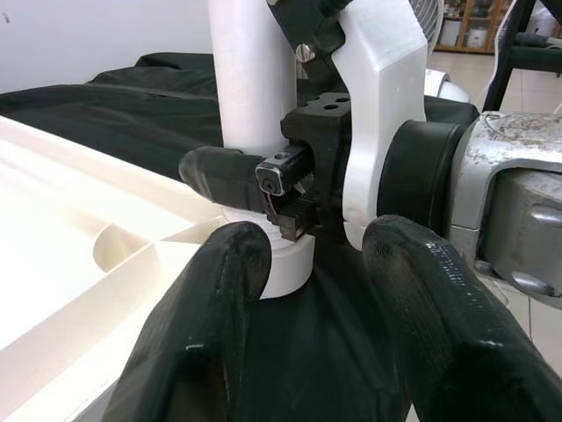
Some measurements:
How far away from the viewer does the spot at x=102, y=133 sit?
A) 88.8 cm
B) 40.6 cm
B) 40.6 cm
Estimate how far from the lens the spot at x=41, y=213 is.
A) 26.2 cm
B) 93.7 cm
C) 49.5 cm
A) 26.2 cm
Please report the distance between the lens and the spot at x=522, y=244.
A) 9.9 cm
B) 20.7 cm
A) 9.9 cm
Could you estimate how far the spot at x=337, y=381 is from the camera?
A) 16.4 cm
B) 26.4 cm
A) 16.4 cm
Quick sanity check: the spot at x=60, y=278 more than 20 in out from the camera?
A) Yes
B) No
B) No
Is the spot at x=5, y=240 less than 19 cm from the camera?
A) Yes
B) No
B) No
